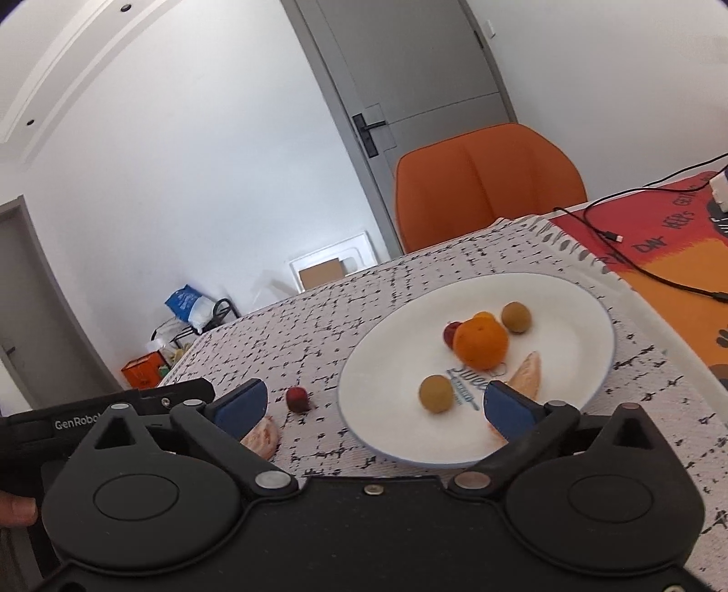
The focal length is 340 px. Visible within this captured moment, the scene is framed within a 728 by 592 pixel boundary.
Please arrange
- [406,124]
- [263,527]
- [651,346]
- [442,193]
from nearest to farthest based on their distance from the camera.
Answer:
[263,527] → [651,346] → [442,193] → [406,124]

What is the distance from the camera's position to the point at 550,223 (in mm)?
426

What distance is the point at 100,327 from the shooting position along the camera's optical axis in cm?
209.8

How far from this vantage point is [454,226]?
2.476 ft

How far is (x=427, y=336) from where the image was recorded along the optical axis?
0.306 meters

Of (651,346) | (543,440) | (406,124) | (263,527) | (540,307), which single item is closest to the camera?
(263,527)

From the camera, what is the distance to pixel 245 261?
1.867m

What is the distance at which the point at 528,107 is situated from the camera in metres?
1.265

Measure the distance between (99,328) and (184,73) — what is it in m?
2.021

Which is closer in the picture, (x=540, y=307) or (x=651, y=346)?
(x=651, y=346)

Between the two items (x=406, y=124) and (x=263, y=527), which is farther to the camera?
(x=406, y=124)

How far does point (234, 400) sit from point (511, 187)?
0.817 metres

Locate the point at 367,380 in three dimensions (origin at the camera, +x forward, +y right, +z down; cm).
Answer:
(26.6, -0.5, 6.3)

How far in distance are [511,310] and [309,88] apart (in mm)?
1664

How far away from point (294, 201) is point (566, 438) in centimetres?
179.9

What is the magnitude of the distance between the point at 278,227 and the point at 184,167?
0.691 m

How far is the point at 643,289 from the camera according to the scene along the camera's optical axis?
0.253 meters

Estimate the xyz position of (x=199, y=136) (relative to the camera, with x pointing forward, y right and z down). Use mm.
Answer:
(1554, -966, -915)

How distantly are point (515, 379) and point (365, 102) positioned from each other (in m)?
1.646

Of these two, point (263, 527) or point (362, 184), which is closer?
point (263, 527)

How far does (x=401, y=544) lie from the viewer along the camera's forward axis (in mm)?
42

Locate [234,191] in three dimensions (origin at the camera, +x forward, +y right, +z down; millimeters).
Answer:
(1696, -768, -605)

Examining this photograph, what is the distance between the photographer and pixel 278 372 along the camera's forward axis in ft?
1.222
